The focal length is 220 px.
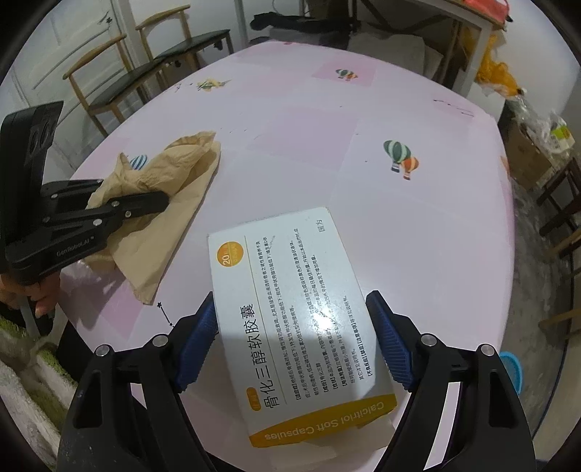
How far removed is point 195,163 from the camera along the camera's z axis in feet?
0.568

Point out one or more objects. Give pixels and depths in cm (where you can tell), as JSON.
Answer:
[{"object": "table", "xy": [399, 236], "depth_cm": 15.7}, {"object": "blue basin", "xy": [511, 366]}]

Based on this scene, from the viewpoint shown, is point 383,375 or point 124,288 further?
point 124,288

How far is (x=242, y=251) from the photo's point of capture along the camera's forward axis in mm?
113

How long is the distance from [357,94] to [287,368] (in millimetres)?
319

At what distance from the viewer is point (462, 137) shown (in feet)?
0.720

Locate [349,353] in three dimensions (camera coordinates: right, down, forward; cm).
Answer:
(2.2, 4.9, 8.5)

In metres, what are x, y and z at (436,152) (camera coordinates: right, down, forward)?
(0.156, -0.097, 0.201)

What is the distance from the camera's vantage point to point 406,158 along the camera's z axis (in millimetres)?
194

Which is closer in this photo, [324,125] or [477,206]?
[477,206]

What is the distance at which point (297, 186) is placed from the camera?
7.09 inches

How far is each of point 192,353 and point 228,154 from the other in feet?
0.605

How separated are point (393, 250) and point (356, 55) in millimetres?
452

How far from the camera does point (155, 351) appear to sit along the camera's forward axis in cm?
6.2

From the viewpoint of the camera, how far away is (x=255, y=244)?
4.54 inches

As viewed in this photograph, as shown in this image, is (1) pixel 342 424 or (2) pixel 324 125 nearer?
(1) pixel 342 424

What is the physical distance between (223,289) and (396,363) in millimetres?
85

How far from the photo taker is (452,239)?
155 millimetres
